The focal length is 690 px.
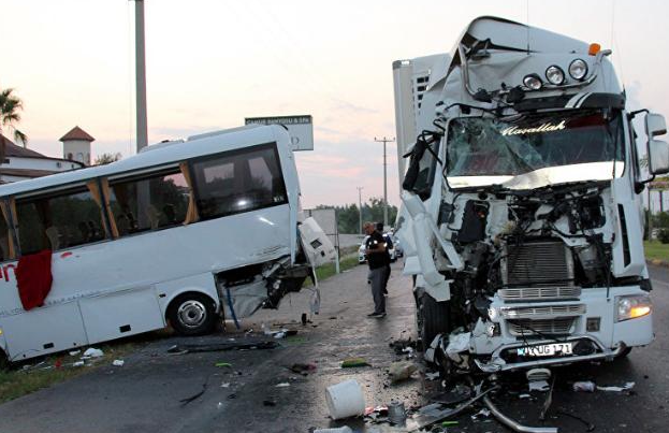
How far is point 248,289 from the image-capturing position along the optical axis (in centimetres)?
1234

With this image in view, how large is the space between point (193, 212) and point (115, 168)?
5.47 feet

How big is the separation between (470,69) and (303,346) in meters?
5.28

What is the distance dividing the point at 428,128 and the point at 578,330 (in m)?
3.04

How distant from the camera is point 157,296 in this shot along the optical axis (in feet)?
39.8

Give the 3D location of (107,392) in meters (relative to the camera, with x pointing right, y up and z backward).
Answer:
(-2.77, -2.15, -8.36)

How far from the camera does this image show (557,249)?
6.92m

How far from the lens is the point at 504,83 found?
24.8 ft

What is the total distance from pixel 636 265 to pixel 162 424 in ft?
15.9

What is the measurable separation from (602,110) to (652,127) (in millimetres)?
646

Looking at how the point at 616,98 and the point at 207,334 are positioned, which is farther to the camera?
the point at 207,334

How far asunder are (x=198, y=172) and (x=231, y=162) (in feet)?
2.05

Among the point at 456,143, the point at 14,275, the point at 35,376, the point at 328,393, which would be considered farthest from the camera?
the point at 14,275

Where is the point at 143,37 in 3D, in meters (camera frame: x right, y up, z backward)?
(-4.40, 4.12, -15.76)

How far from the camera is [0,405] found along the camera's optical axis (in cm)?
814

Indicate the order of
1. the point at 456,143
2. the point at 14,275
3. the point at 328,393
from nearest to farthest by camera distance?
the point at 328,393, the point at 456,143, the point at 14,275

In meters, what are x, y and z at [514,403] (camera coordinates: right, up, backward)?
(1.71, -1.77, -6.54)

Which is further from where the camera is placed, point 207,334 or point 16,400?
point 207,334

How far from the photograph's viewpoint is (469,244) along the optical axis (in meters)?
7.13

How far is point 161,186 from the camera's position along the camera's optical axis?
12374mm

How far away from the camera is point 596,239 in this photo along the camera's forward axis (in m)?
6.82

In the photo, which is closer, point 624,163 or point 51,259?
point 624,163

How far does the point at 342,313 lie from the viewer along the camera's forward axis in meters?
15.3
